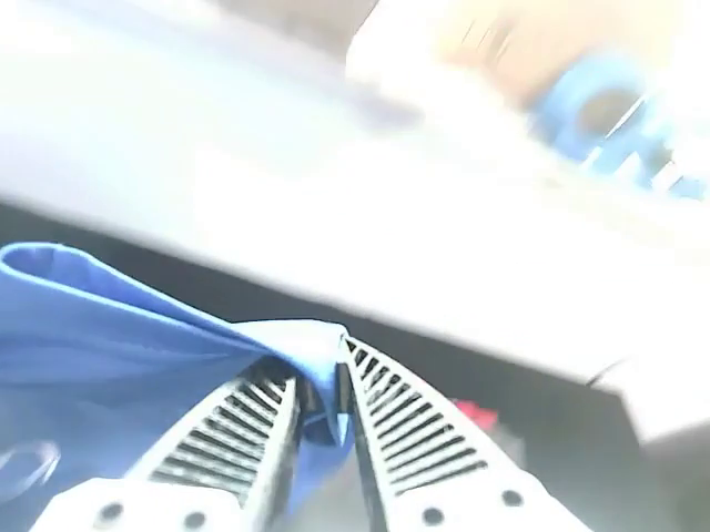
[request] From where this photo was taken, how far away is point 304,128?
[reply] Around 0.463m.
[request] Between point 585,270 and point 304,128, what's the distance?
[reply] Around 0.339m.
[request] Tell me the depth offset from point 323,157 to point 585,270.
[reply] Around 0.073m.
[request] Find the depth of point 300,122.
[reply] Around 0.461m.
[request] Estimate depth: point 568,50.
[reply] Around 0.489m.
[request] the depth at point 661,218?
[reply] Around 0.512m.
[request] What's the distance between point 300,122 and point 568,50?
[reply] Around 0.269m.
[request] Guess how far point 624,173 is from the lens.
[reply] Around 0.526m.
